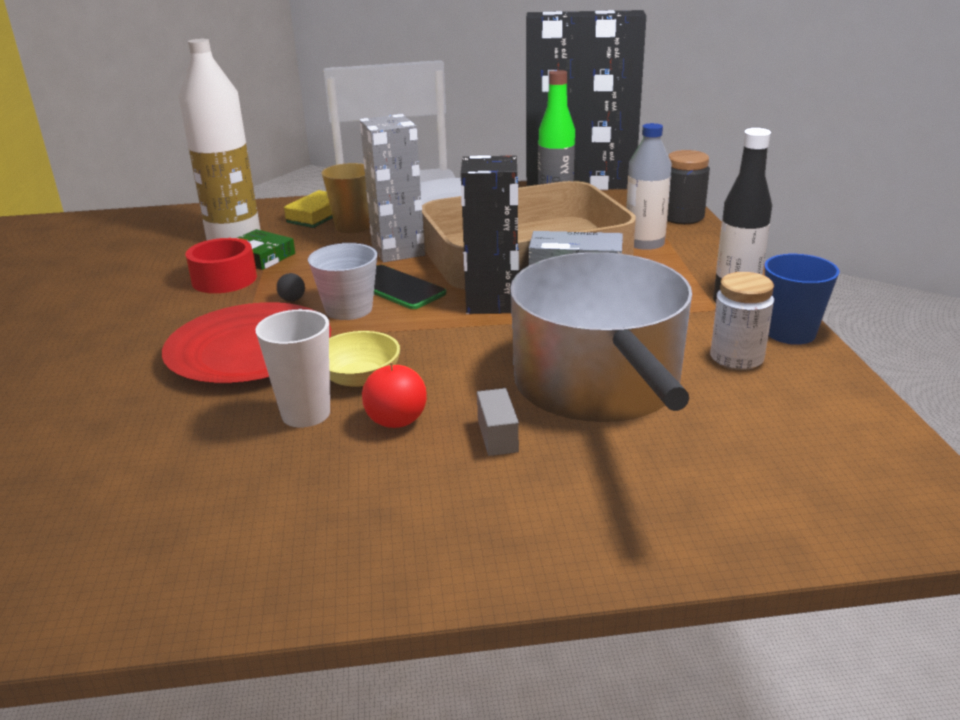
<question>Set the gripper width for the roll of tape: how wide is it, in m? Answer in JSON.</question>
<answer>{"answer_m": 0.09}</answer>
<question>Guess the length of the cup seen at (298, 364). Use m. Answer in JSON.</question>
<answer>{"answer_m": 0.13}</answer>
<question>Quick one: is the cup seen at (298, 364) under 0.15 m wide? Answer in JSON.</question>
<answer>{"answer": true}</answer>
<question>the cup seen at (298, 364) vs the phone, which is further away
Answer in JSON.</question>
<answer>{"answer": "phone"}</answer>
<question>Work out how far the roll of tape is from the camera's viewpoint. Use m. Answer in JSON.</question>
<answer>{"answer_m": 1.24}</answer>
